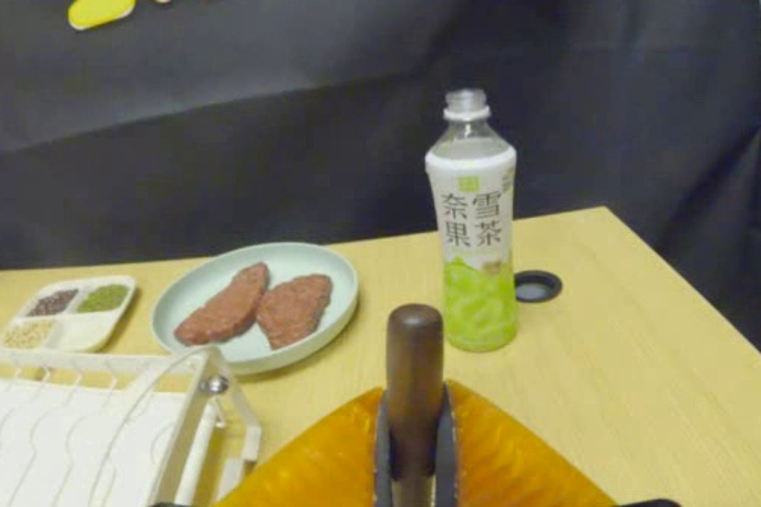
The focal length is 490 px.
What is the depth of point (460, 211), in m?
0.30
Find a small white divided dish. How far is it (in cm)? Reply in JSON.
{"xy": [73, 312], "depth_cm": 43.6}
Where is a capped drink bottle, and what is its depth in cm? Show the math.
Location: (472, 247)
Edges: (438, 220), (512, 219)
Apparent size = sqrt((512 - 438)^2 + (220 - 219)^2) = 74 px
True size: about 4.7 cm
Distance from the camera = focal length * true size / apparent size = 490 * 4.7 / 74 = 31.1 cm
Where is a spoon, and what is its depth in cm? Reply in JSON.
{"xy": [413, 397], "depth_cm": 10.9}
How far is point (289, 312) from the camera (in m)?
0.40
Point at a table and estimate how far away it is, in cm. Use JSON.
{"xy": [645, 397], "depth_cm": 28.0}
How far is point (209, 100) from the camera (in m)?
0.58
